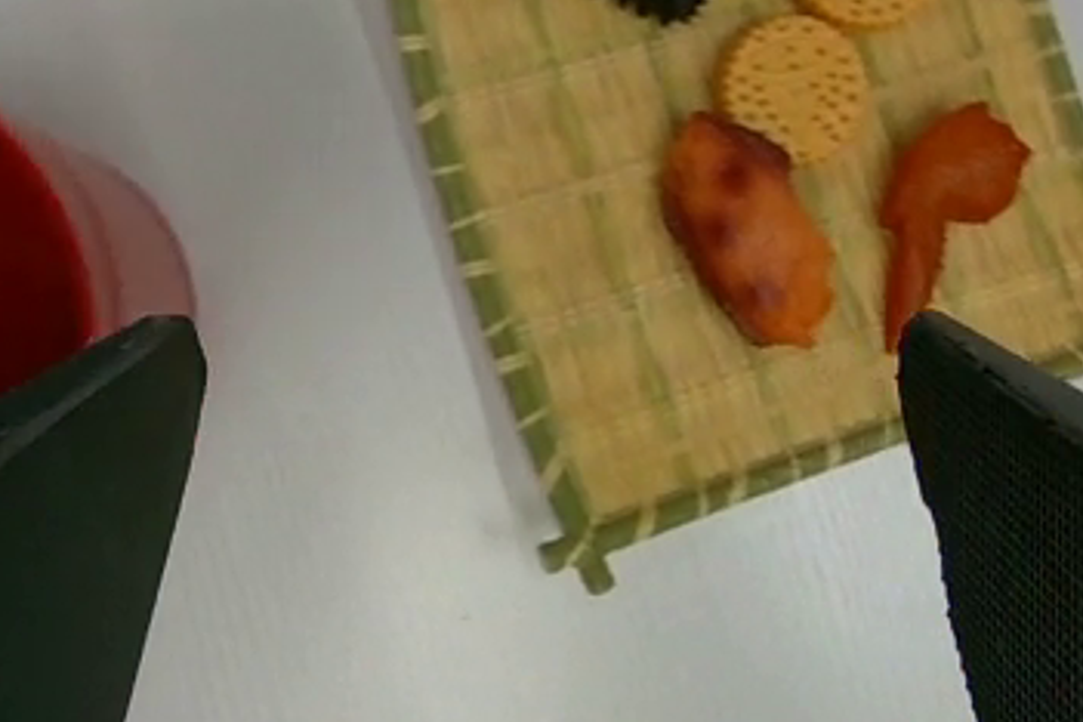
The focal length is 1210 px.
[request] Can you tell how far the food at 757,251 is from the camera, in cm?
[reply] Approximately 35.7 cm.
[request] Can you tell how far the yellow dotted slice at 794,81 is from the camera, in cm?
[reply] Approximately 37.3 cm.
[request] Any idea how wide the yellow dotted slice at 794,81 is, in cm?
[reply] Probably around 4.6 cm.
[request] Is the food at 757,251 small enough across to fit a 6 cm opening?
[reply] yes
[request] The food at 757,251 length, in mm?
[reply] Looks like 77 mm.
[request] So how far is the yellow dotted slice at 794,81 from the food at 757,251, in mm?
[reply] It's about 56 mm.
